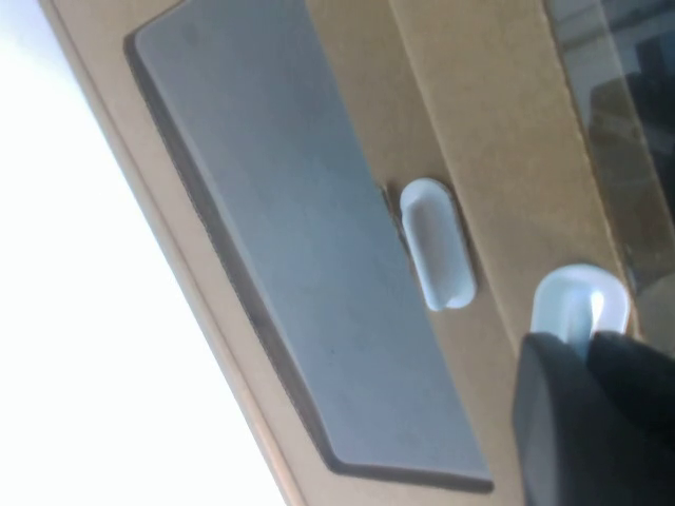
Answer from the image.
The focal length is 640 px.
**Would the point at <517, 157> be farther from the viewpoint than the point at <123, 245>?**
no

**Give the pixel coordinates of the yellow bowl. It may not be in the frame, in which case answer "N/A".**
N/A

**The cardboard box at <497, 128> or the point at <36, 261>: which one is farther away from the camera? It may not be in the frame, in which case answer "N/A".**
That's the point at <36, 261>.

